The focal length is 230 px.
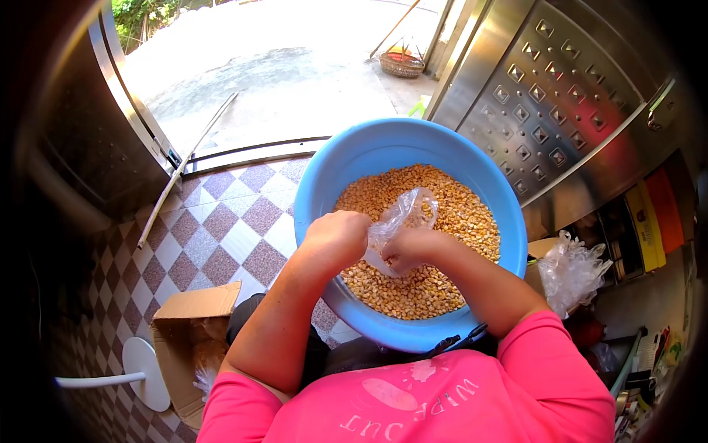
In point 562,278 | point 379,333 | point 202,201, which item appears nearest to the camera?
point 379,333

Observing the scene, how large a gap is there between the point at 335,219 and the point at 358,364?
214mm

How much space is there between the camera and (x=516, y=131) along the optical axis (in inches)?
22.54

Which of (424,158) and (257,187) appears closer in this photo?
(424,158)

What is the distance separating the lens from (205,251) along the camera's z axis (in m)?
0.741

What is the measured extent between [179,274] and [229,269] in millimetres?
250

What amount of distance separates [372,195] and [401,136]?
0.160 m

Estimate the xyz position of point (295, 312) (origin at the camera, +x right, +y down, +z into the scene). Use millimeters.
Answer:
(-86, 103, 249)

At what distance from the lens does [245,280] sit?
2.438 feet

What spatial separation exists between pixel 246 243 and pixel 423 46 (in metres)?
2.219

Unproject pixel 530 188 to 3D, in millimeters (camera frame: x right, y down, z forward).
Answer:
(575, -136, 636)

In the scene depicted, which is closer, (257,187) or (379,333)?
(379,333)

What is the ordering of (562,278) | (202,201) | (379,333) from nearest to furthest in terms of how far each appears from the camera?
1. (379,333)
2. (562,278)
3. (202,201)

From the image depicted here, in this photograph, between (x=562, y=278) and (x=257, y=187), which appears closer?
(x=562, y=278)

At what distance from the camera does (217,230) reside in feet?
2.580

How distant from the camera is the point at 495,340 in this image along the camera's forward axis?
0.311 m

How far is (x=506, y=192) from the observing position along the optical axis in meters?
0.436

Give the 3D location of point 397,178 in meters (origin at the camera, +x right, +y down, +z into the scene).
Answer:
(0.077, -0.120, 0.545)

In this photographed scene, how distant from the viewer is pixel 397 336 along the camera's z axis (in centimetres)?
29.6

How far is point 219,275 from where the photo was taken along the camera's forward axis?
2.375 ft

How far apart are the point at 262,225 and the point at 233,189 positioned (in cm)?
23.9

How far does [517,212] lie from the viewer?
16.46 inches

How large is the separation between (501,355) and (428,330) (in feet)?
0.409
